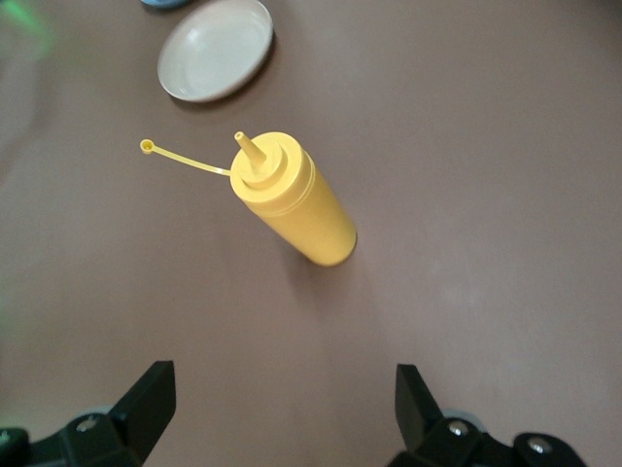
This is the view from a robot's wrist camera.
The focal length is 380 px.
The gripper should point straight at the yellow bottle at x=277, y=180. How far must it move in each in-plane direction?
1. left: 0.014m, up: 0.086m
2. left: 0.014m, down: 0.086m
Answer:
1. left: 0.014m, up: 0.086m
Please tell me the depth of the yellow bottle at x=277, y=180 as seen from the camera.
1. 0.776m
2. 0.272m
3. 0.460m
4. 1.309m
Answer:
2. 0.272m
